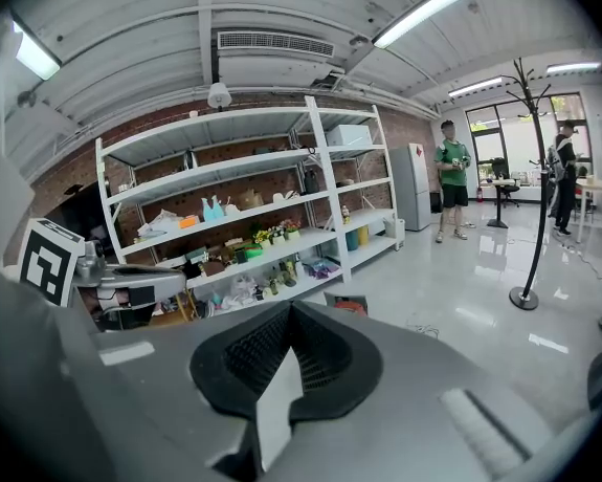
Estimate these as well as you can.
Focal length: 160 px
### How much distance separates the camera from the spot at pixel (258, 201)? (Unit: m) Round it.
~1.44 m.

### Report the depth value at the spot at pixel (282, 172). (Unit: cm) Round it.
~185 cm.

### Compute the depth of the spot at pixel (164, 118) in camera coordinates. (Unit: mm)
~1175 mm.

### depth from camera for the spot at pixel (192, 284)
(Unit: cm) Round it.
~109 cm.

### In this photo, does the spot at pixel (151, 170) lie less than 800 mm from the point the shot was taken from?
No.

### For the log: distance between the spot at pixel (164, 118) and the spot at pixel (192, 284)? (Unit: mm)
~1917 mm.

